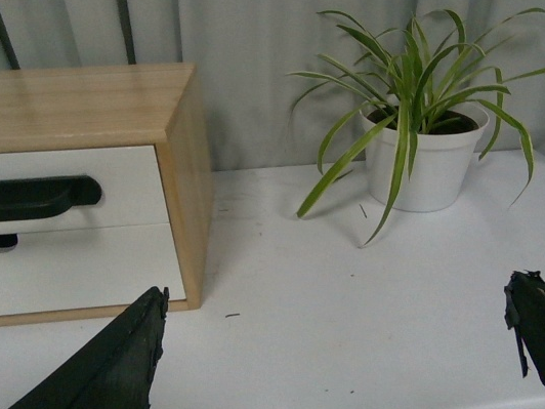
Q: Depth of the spot at (325, 59) from the viewer, in millimetres? A rough figure will do. Format: JSON
A: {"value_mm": 621}
Q: How far do you reckon the spot at (2, 204) is from the white pot at pixel (423, 165), in millimetres? A rough figure will do. Format: JSON
A: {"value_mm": 472}
Q: The white pot at pixel (423, 165) — depth, in millimetres? A rough figure will do. Format: JSON
A: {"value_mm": 541}
Q: Compare the spot at (2, 204) with the spot at (143, 68): which one is closer to the camera? Format: JSON
A: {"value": "spot at (2, 204)"}
Q: If I'm looking through this camera, how far away is the spot at (136, 16), in millimetres? A rough figure will do. Format: JSON
A: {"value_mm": 550}
Q: Seen from the camera, which is farther off, the spot at (220, 164) or the spot at (194, 122)? Format: JSON
A: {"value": "spot at (220, 164)"}
Q: How far is the spot at (435, 96) from me, looking through this camera, in millimetres? A rough figure will do. Format: JSON
A: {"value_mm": 568}
